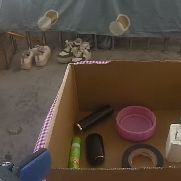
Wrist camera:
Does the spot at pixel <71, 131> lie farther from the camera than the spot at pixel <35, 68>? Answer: no
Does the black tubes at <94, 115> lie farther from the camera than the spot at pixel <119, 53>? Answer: no
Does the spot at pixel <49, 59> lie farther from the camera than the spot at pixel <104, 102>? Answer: yes
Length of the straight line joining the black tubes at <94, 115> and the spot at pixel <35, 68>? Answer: 4.0 feet
